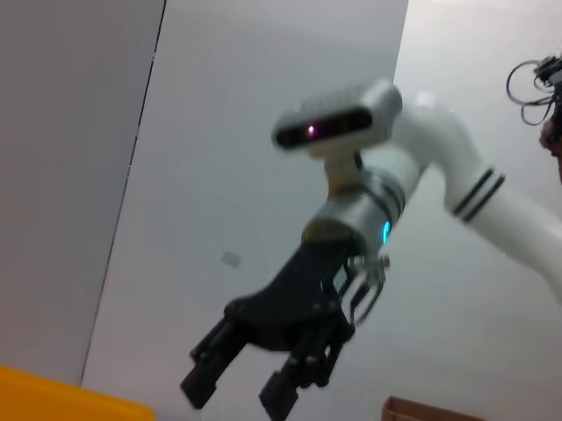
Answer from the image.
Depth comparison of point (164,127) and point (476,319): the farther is point (476,319).
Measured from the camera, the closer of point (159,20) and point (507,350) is point (159,20).
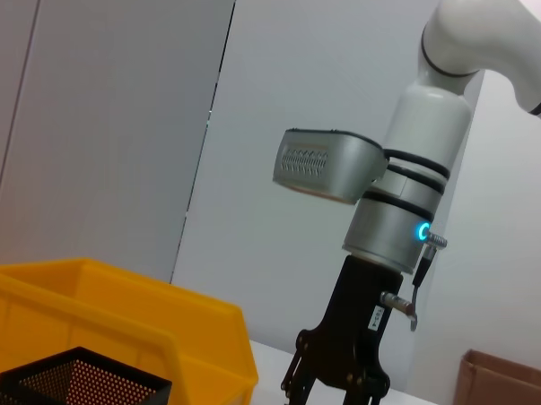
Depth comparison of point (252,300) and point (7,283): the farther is point (252,300).
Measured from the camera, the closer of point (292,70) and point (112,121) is point (112,121).
